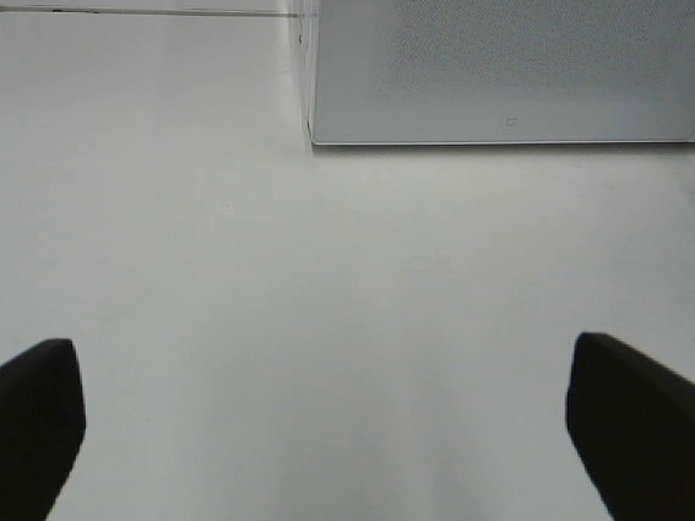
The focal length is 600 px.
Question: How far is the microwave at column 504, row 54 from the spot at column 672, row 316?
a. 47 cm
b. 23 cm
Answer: b

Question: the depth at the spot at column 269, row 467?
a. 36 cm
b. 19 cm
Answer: a

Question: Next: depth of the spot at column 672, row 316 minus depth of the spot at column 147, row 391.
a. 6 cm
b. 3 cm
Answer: a

